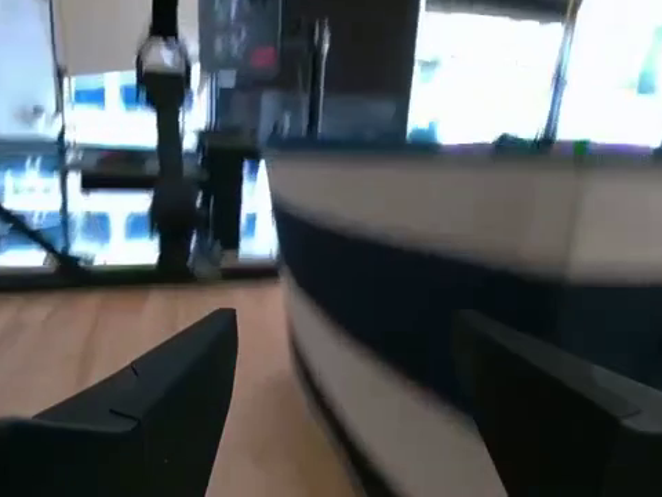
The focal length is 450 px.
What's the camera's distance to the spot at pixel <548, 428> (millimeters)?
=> The camera is separated from the spot at pixel <548, 428> by 73 millimeters.
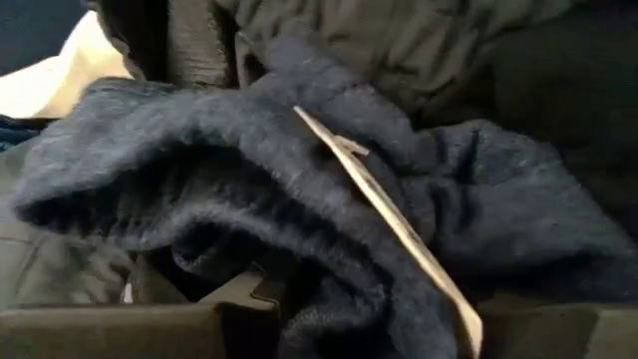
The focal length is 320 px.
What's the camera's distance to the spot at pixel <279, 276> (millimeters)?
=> The camera is separated from the spot at pixel <279, 276> by 69 millimeters.
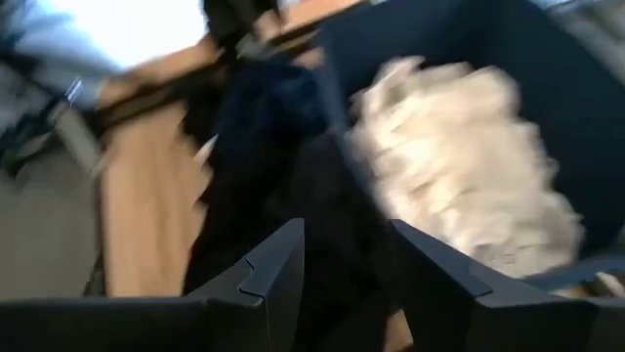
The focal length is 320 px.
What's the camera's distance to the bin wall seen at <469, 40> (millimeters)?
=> The camera is separated from the bin wall seen at <469, 40> by 504 millimeters.
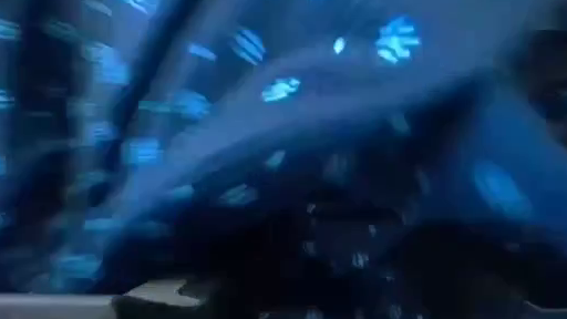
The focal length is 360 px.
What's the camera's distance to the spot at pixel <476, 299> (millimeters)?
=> The camera is separated from the spot at pixel <476, 299> by 66 millimeters.
